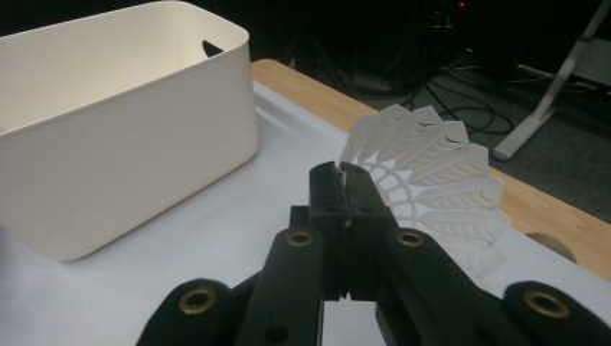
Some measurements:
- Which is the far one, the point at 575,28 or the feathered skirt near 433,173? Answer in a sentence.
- It would be the point at 575,28.
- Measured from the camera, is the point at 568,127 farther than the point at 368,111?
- Yes.
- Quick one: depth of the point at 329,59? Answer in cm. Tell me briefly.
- Depth: 154 cm.
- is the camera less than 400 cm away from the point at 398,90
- Yes.
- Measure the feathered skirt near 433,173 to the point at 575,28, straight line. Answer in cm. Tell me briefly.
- Approximately 193 cm.
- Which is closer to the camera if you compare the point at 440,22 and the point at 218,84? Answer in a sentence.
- The point at 218,84 sits closer.
